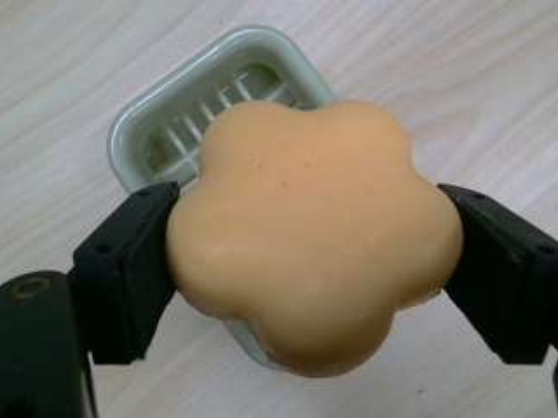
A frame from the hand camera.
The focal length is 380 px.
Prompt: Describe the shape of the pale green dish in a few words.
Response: Rectangular with rounded corners

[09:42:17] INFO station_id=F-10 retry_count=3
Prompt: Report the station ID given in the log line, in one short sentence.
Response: The station ID is F-10.

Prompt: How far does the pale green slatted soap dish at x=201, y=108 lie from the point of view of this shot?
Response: 6.2 inches

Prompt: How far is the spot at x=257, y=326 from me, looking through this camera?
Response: 2.8 inches

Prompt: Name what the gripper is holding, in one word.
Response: Soap

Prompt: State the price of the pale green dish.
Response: Can't tell from the photo

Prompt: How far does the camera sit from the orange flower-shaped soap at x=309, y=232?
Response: 2.8 inches

